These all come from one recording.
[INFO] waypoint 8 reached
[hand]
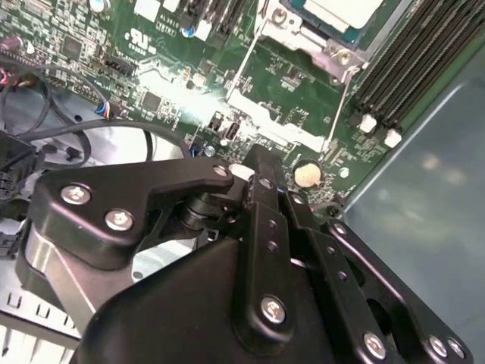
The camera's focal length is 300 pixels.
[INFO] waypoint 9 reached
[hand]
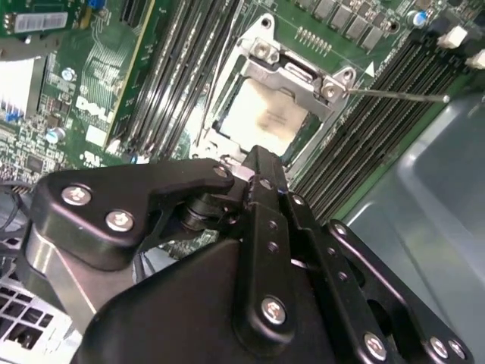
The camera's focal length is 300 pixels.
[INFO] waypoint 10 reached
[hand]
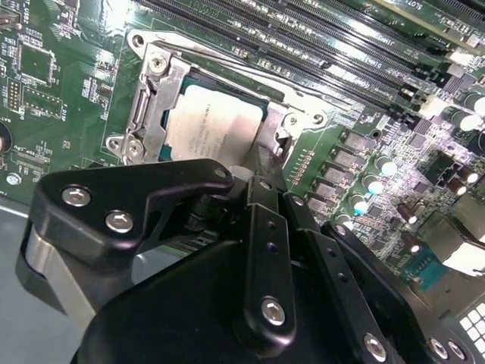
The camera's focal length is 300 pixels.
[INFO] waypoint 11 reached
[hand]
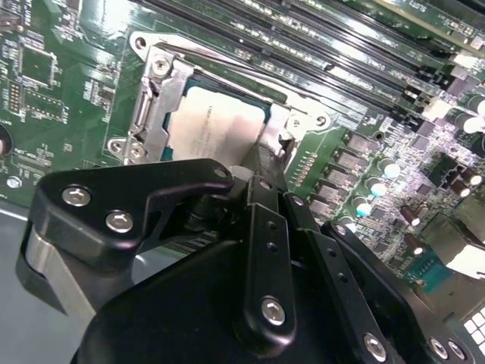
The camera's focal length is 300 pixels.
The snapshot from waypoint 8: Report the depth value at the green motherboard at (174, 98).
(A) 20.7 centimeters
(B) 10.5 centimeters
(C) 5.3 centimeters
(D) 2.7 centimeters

A

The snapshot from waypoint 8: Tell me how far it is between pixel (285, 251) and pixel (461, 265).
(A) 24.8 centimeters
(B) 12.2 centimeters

A

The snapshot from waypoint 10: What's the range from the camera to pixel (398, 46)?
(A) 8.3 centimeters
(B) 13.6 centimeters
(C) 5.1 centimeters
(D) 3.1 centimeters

B

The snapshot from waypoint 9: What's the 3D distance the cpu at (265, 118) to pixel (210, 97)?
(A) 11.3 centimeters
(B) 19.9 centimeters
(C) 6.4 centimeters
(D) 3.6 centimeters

D

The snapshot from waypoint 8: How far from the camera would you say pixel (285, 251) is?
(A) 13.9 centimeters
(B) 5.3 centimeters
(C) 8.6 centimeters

C

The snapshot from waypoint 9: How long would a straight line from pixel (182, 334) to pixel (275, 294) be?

2.3 centimeters

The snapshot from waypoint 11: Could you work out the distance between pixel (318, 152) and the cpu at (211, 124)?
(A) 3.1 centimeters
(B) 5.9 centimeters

B

